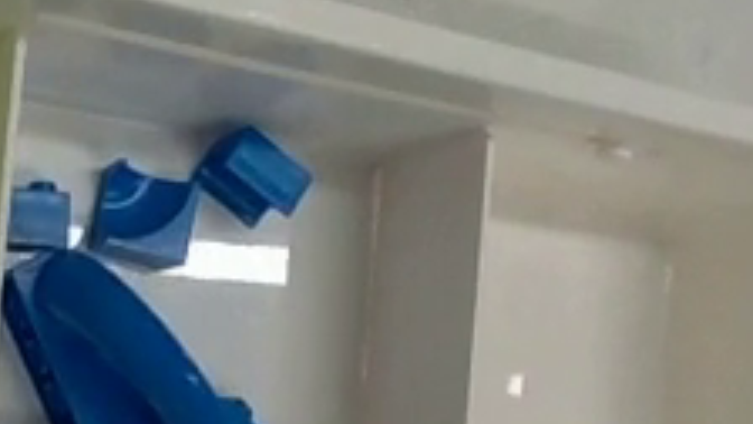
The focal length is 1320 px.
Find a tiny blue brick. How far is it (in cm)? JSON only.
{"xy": [247, 169], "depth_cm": 23.6}
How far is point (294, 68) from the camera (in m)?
0.209
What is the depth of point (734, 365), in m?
0.284
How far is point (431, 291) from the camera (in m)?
0.243
